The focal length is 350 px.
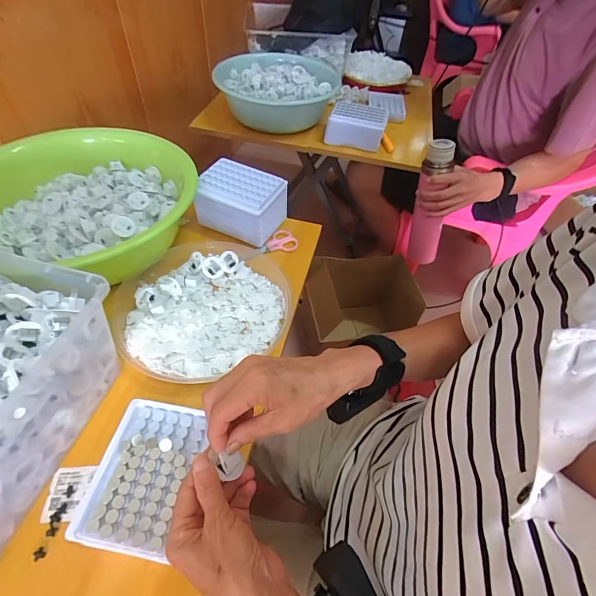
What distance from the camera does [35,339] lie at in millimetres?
334

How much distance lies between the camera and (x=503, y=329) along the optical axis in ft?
0.84

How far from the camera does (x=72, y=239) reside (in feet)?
1.61

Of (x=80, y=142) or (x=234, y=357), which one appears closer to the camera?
(x=234, y=357)

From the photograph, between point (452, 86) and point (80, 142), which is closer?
point (80, 142)

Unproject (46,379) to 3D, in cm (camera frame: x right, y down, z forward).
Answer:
(-22.1, 7.1, 30.9)

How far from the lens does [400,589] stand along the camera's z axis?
0.805 feet

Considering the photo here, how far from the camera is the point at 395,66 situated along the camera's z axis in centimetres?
109.0

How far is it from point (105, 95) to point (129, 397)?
39.74 inches

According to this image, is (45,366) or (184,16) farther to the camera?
(184,16)

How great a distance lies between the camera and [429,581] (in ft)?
0.71

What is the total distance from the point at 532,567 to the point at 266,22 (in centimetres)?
128.5

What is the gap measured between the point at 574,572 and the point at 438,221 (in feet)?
2.36

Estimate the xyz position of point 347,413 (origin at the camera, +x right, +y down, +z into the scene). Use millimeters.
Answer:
(50, 117, 356)

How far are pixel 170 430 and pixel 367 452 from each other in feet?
0.73

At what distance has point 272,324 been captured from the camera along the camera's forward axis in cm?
48.3

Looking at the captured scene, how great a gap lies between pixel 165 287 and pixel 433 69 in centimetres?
211.2

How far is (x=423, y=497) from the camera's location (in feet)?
0.81

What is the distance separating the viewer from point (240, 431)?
0.29 metres

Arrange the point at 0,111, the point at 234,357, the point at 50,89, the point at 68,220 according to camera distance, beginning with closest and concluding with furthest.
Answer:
the point at 234,357 → the point at 68,220 → the point at 0,111 → the point at 50,89

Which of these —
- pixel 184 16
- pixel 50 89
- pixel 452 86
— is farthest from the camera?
pixel 452 86

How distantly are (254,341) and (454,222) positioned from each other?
2.589 ft

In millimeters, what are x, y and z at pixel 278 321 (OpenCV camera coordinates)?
(-28, 33, 488)
